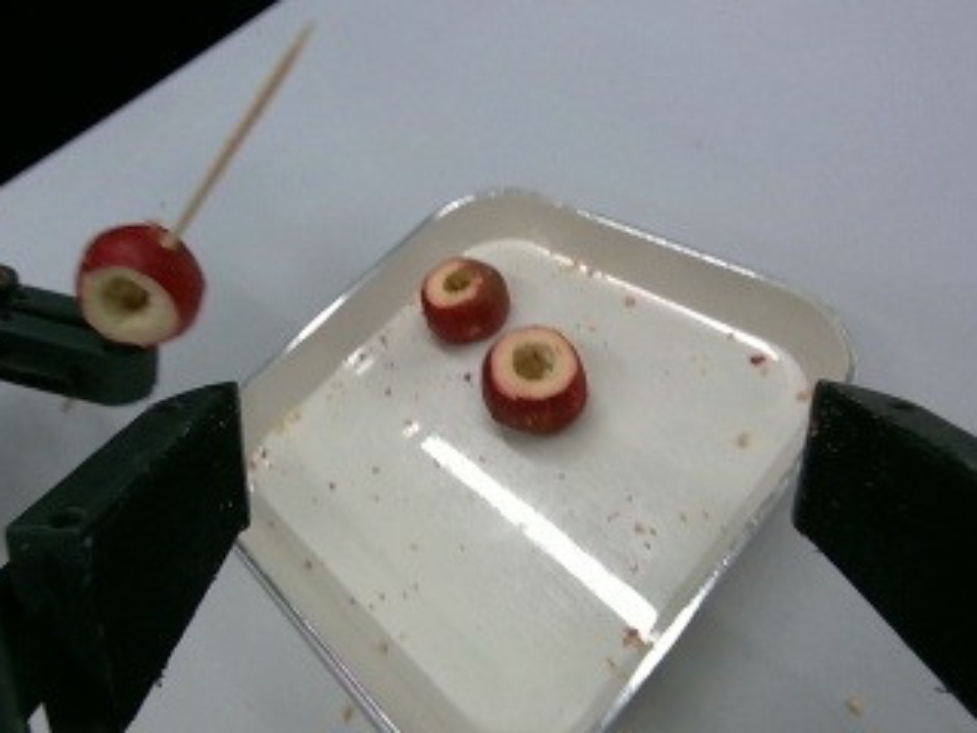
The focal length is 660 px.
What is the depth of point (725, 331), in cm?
19.6
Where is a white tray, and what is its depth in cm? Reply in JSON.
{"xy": [731, 322], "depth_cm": 19.5}
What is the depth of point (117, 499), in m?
0.064
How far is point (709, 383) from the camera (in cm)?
18.7
